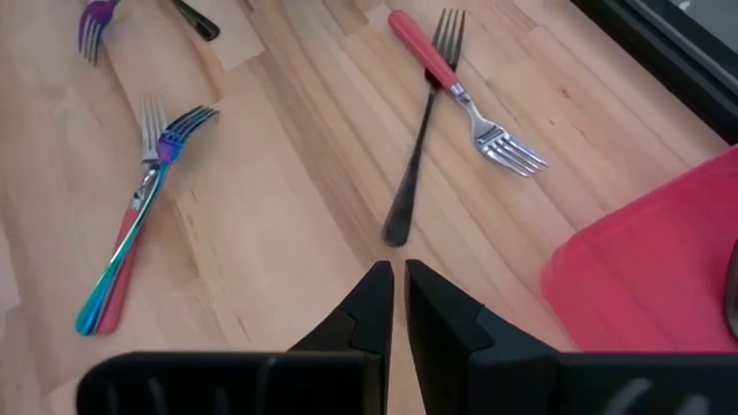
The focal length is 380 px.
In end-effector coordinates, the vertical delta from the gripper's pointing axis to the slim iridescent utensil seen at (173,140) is 0.003 m up.
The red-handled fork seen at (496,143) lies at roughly 0.291 m from the camera.
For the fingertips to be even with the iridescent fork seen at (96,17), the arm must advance 0.316 m.
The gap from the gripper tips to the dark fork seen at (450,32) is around 0.288 m.
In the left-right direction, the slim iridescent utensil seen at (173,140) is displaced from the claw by 0.165 m left.
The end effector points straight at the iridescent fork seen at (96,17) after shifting 0.279 m left and 0.105 m up.
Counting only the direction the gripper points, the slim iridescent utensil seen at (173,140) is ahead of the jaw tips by 0.203 m.
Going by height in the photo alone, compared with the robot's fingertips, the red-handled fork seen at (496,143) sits higher.
